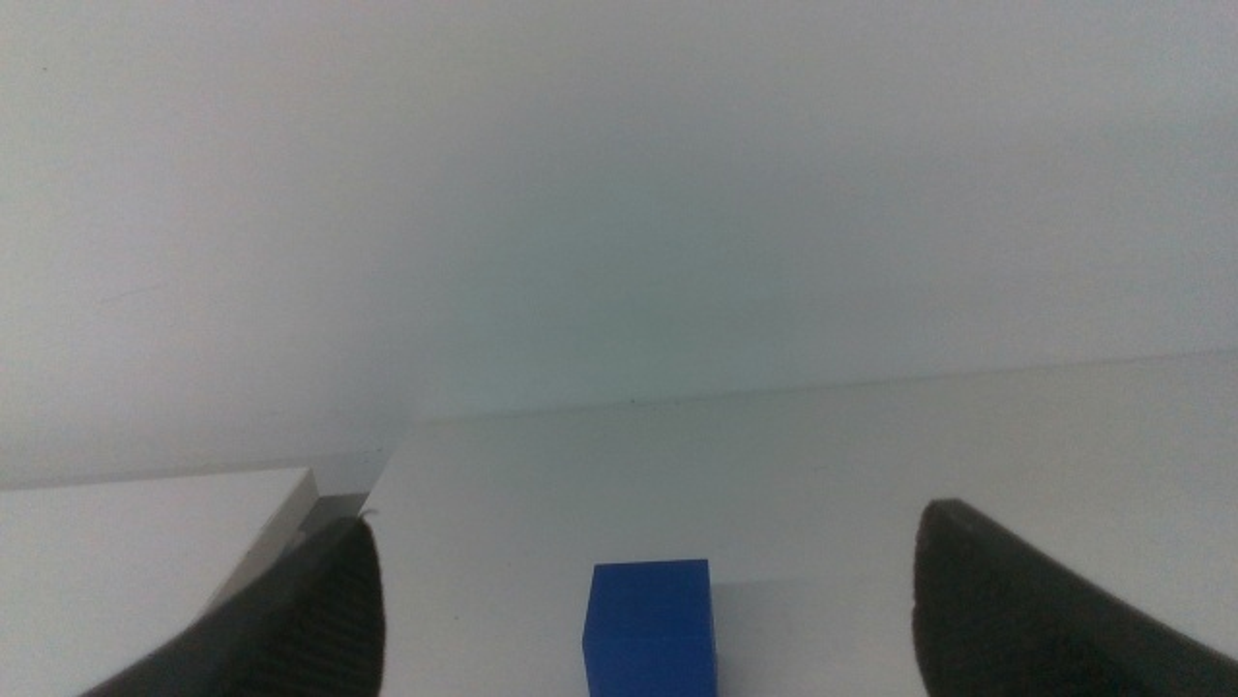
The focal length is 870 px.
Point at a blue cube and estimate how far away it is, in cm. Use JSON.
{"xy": [650, 659], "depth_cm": 33.9}
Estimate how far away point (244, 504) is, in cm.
56.9
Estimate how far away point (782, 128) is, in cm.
57.2
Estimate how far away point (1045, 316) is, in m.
0.62
